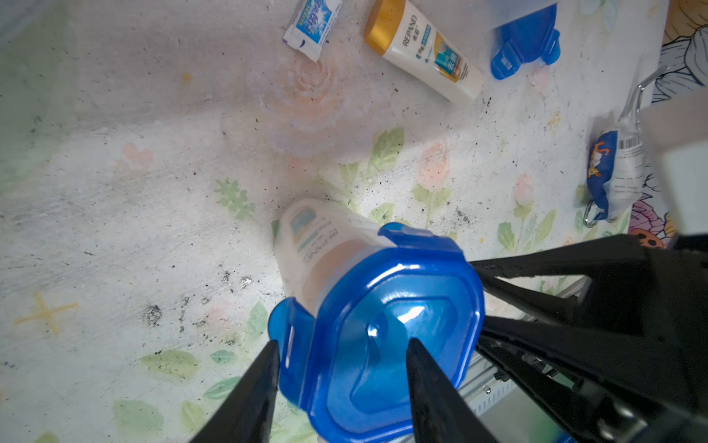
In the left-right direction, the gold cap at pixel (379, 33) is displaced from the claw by 27 millimetres to the right.
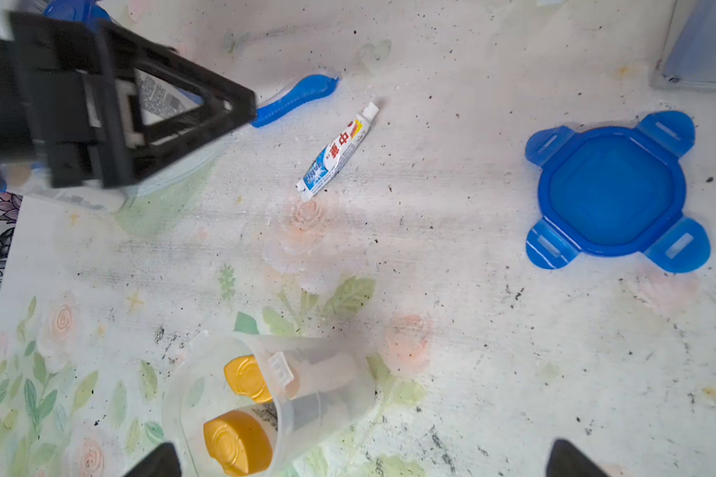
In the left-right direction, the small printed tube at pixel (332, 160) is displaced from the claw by 30 millimetres to the left.
